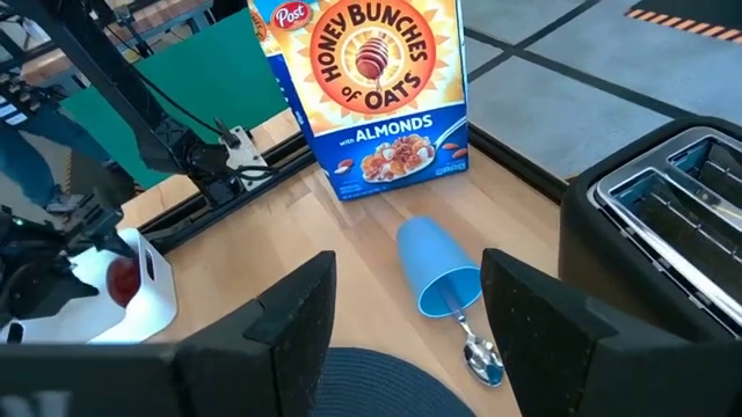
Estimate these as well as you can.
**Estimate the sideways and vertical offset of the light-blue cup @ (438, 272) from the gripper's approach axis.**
Right by 58 millimetres, down by 138 millimetres.

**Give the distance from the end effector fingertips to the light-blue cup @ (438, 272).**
278 millimetres.

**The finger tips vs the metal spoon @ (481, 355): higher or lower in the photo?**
Higher.

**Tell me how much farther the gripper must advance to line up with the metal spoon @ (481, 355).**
205 millimetres.

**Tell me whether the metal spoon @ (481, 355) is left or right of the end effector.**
Right.

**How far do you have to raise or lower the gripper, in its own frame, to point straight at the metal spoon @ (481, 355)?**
Down by 216 millimetres.

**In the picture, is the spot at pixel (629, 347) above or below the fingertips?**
Below.

